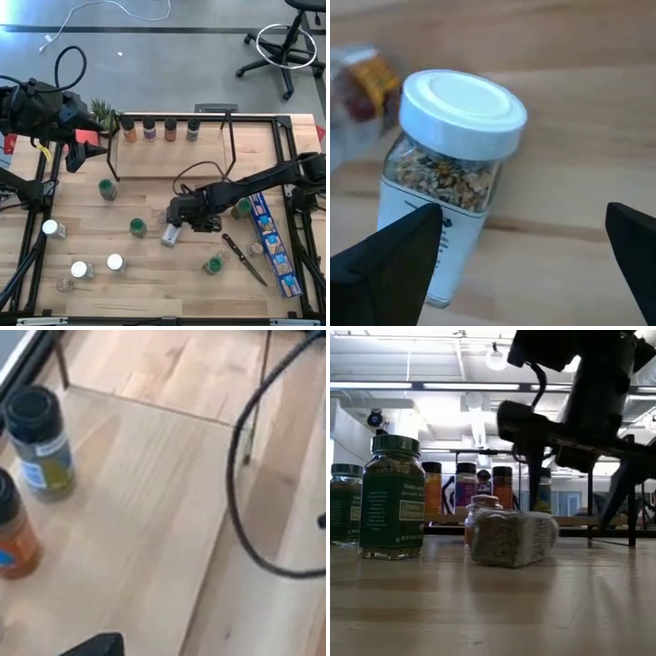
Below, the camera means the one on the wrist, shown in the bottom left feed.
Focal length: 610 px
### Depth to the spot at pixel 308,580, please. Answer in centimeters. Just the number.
56.6

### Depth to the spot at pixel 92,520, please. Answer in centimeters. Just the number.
56.1

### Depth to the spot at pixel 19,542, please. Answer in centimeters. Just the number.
49.4

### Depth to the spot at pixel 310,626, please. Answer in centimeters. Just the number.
54.0

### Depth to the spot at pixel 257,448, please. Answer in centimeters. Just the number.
65.9

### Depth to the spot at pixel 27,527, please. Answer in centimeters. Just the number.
49.6

